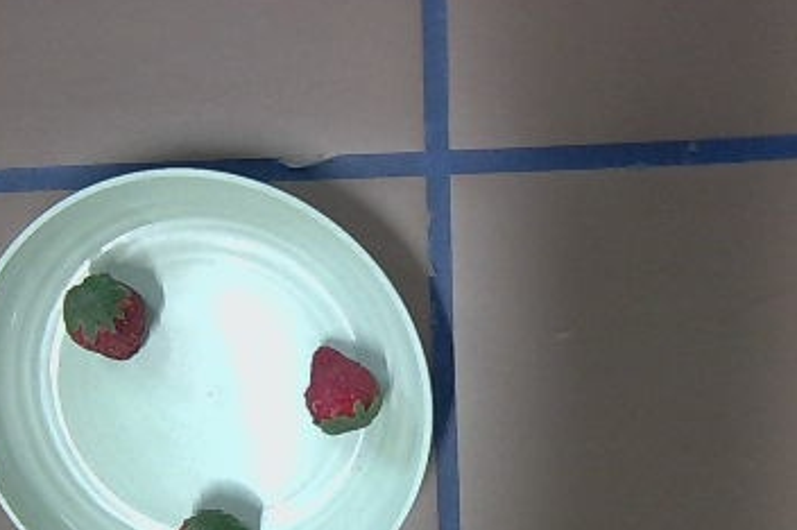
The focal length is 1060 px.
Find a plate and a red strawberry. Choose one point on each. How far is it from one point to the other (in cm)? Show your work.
Plate: at (100, 451), depth ≈ 46.7 cm
Red strawberry: at (105, 320), depth ≈ 42.5 cm
Difference in the image plane ≈ 5.8 cm
Depth difference = 46.7 − 42.5 = 4.2 cm
Distance = √(difference in the image plane² + depth difference²) = √(5.8² + 4.2²) = 7.2 cm
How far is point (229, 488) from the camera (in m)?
0.468
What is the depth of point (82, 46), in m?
0.422
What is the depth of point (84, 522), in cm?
47.0
